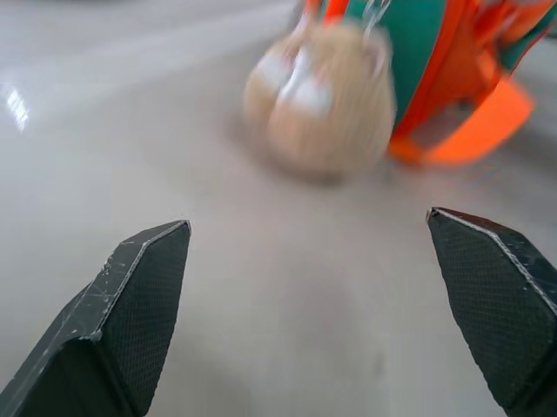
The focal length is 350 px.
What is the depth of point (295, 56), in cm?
17.5
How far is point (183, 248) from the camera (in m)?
0.094
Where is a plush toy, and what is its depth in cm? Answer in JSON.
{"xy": [319, 95], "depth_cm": 16.8}
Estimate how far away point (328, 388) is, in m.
0.115
